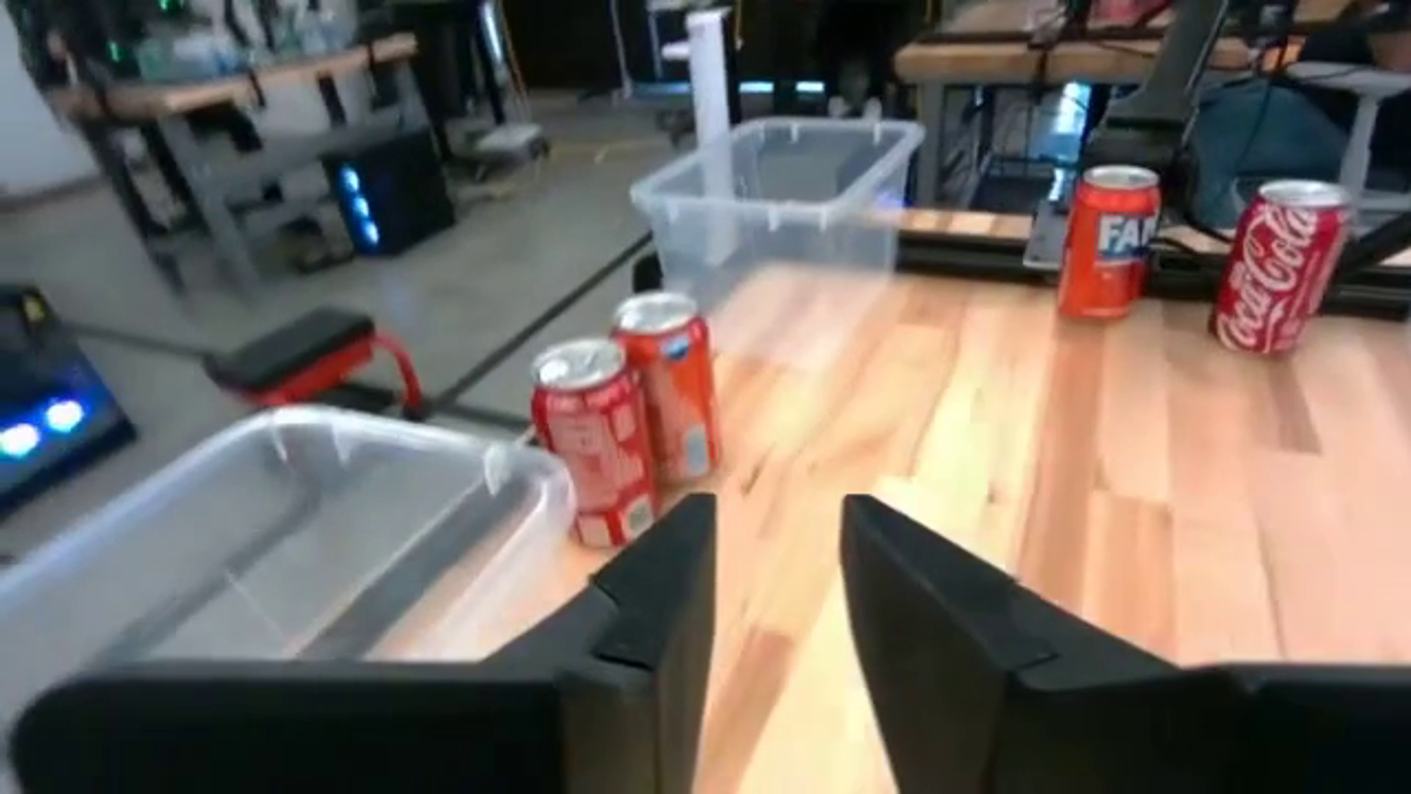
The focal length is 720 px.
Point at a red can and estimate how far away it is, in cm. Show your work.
Pixel: (1295, 221)
Edge pixels: (1253, 350), (1309, 181)
Size in the image = sqrt((1309 - 1253)^2 + (350 - 181)^2) = 178 px
Physical size ≈ 12.7 cm
Depth = focal length * physical size / size in the image = 720 * 12.7 / 178 = 51.4 cm
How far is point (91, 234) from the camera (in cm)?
401.4
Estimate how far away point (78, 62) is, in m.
2.727
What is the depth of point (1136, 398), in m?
0.531
